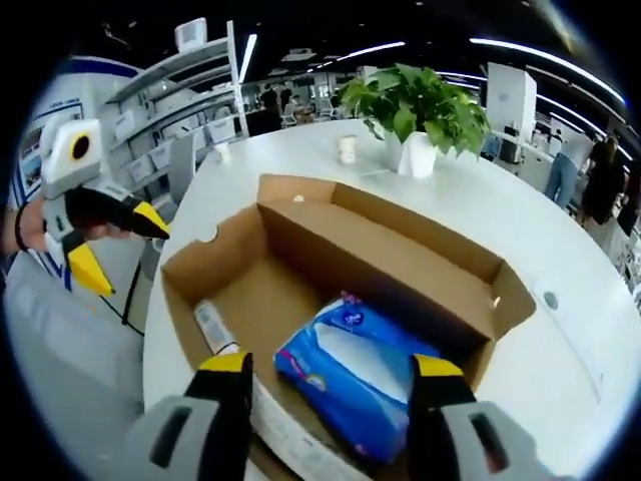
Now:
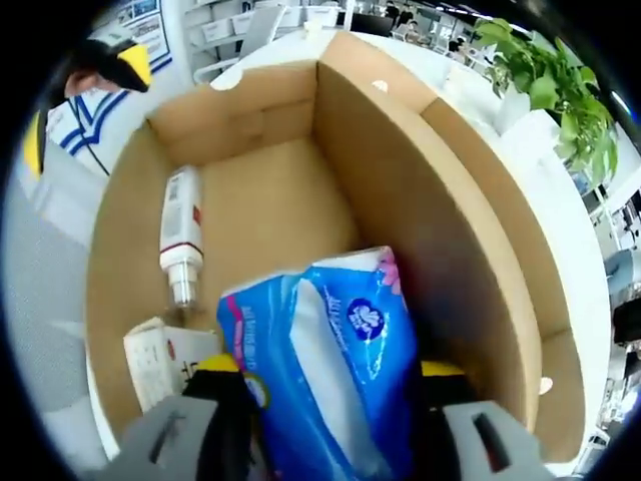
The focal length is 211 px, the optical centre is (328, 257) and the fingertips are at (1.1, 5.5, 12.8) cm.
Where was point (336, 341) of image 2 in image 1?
[348, 332]
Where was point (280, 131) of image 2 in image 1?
[252, 254]
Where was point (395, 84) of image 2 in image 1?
[307, 193]
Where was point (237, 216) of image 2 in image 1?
[253, 318]
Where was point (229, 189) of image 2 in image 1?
[237, 303]
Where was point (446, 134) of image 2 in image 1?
[352, 207]
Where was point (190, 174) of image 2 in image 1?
[209, 303]
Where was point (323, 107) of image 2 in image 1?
[272, 230]
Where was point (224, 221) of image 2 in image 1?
[246, 324]
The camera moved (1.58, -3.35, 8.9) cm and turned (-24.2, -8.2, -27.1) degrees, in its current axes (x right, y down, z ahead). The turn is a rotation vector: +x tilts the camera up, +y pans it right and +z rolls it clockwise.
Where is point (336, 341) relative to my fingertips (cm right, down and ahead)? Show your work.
Same point in image 1: (348, 332)
Lens distortion: small
Without the rotation = (348, 332) rotated by (24.2, 8.2, 27.1) degrees = (362, 251)
Shift in y = 251 − 341 = -90 px
Pixels from centre = 251 − 257 = -6 px
Depth = (focal length × move down − pixels from centre × move ahead) ÷ shift = (211 × (-3.35) − (-6) × 8.9) ÷ (-90) = (-706.85 − (-53.4)) ÷ (-90) = -653.45 ÷ (-90) = 7.3 cm
Right of the camera ≈ 0.3 cm
Down from the camera ≈ 3.1 cm
Offset = (right, down, depth) − fingertips = (0.3, 3.1, 7.3) − (1.1, 5.5, 12.8) = (-0.8, -2.4, -5.5) cm
Would closing now pinch that exact spot? no
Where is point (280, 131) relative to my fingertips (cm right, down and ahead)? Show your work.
Same point in image 1: (252, 254)
Lens distortion: noticeable, but triangulation still works here
Without the rotation = (252, 254) rotated by (24.2, 8.2, 27.1) degrees = (309, 132)
Shift in x = 309 − 280 = 29 px
Pixels from centre = 309 − 328 = -19 px
Depth = (focal length × move right − pixels from centre × move ahead) ÷ shift = (211 × 1.58 − (-19) × 8.9) ÷ 29 = (333.38 − (-169.1)) ÷ 29 = 502.48 ÷ 29 = 17.3 cm
Right of the camera ≈ -4.6 cm
Down from the camera ≈ -12.1 cm
Offset = (right, down, depth) − fingertips = (-4.6, -12.1, 17.3) − (1.1, 5.5, 12.8) = (-5.7, -17.6, 4.5) cm
Would closing now pinch that exact spot? no
